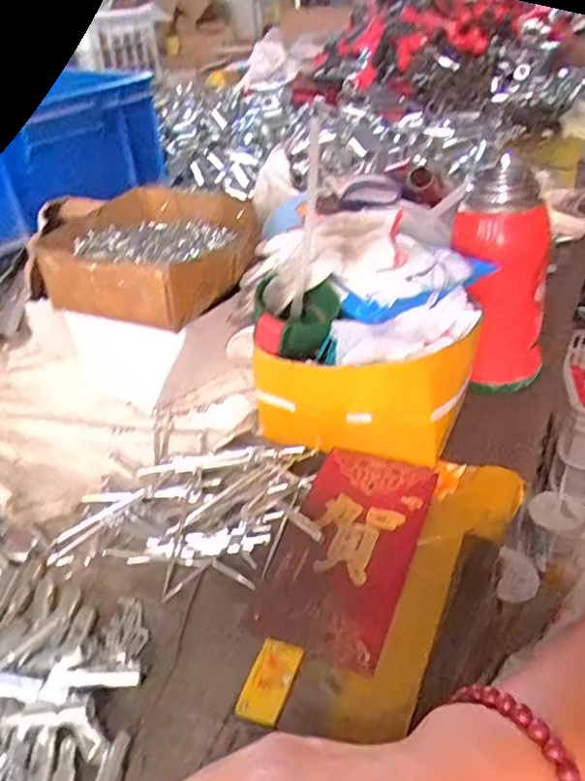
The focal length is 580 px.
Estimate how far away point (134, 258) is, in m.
0.53
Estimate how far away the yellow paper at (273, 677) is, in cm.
32.7
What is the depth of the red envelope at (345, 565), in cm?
39.9
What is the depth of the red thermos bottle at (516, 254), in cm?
49.3
